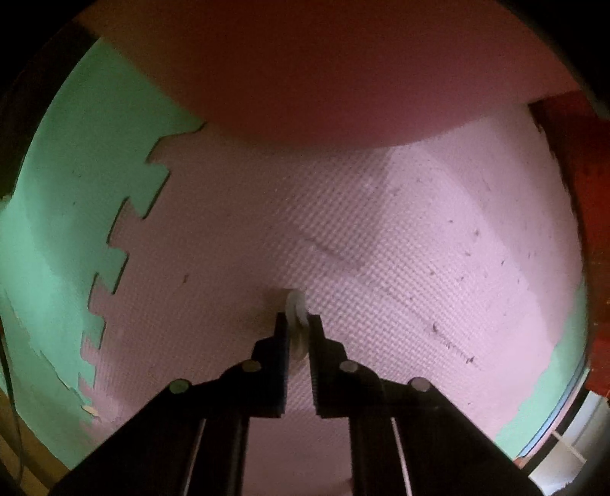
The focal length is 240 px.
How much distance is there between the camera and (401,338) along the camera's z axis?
0.433ft

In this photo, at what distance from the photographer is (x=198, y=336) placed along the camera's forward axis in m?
0.127

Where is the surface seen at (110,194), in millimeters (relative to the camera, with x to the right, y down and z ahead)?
(-121, -43, 112)

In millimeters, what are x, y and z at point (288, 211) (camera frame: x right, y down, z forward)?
(-4, -25, 119)

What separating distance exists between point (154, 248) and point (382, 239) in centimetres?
13.1

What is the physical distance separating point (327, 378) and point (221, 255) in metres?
0.083

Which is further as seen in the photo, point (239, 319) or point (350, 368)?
point (239, 319)

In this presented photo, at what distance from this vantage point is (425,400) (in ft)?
0.176

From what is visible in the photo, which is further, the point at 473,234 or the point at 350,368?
the point at 473,234

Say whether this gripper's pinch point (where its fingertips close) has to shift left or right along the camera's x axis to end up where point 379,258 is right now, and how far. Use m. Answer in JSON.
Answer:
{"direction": "right", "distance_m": 0.045}

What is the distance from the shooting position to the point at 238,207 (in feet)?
0.387

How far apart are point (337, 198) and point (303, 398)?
125 millimetres

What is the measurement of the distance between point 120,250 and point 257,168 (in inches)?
3.95

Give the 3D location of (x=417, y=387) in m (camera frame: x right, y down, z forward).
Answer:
(0.037, 0.040, 0.058)

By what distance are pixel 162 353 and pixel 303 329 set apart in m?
0.096

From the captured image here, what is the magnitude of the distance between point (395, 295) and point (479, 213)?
0.086 metres

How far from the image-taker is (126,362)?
0.128 metres

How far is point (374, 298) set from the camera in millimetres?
127

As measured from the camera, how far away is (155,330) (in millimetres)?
125

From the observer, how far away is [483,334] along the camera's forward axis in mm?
137

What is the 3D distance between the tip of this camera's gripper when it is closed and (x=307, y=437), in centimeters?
10.2

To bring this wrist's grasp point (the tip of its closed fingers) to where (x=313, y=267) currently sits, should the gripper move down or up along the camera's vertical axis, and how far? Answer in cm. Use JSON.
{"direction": "up", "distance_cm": 3.1}

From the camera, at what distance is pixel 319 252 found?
0.123m

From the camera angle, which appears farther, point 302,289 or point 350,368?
point 302,289

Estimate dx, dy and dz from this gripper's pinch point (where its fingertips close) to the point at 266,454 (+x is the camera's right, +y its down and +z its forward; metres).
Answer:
(-0.025, 0.126, 0.013)
